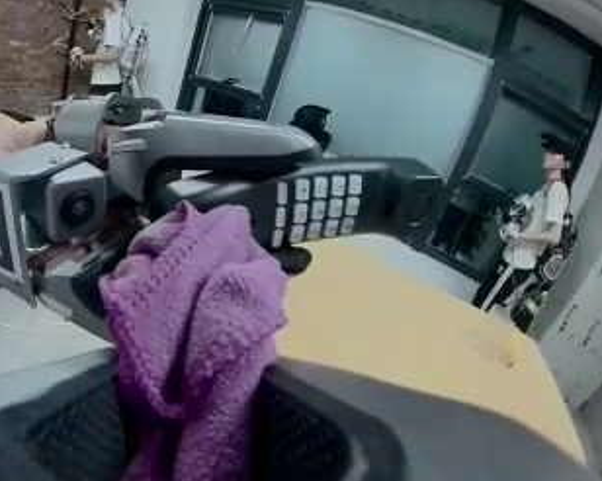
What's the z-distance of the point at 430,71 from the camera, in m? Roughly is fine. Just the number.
2.08

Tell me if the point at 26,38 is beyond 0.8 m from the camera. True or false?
true

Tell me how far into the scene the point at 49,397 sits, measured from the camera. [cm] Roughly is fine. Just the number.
6

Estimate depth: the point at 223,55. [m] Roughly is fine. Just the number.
2.30

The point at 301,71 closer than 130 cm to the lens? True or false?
false

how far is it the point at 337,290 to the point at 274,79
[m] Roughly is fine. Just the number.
2.11

